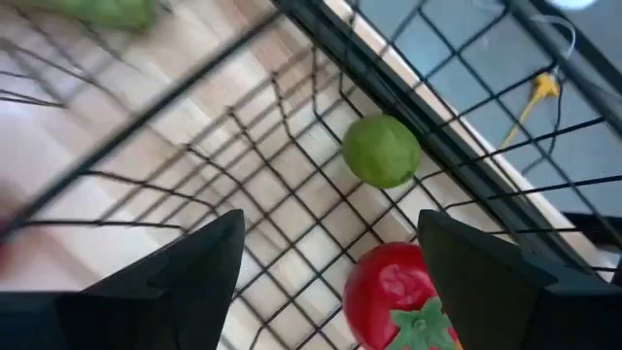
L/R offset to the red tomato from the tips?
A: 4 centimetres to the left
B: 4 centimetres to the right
B
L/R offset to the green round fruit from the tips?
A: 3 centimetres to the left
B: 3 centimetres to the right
B
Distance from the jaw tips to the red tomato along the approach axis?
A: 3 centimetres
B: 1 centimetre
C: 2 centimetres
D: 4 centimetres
D
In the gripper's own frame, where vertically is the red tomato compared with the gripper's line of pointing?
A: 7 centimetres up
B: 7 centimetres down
B
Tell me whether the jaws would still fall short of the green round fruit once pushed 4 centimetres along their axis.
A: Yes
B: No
A
